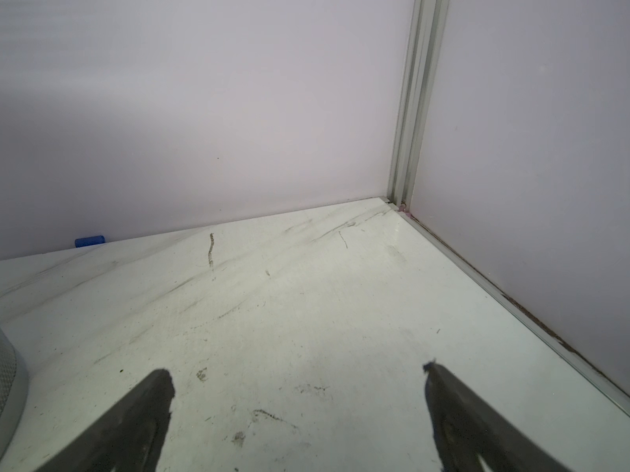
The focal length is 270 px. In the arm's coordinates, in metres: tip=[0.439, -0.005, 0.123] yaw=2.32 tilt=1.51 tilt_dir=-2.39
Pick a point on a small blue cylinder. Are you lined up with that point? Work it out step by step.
Small blue cylinder: pixel (88, 241)
Where the gripper would land, going straight down: below the image
Offset right in the image ~ -0.303 m
Offset up in the image ~ 0.276 m
Image right, in the arm's axes = (cos(yaw), sin(yaw)) = (cos(2.32), sin(2.32)) = (-0.681, 0.732)
Image up, in the arm's axes = (-sin(yaw), cos(yaw)) = (-0.732, -0.681)
Move = offset right * image right + offset up * image up = -0.303 * (-0.681, 0.732) + 0.276 * (-0.732, -0.681) = (0.004, -0.410) m
Goal = tip + move = (0.439, -0.005) + (0.004, -0.410) = (0.443, -0.415) m
Distance to move = sqrt(0.004**2 + (-0.410)**2) = 0.410 m
Lined up (within 0.02 m)? 0.410 >= 0.02, so no
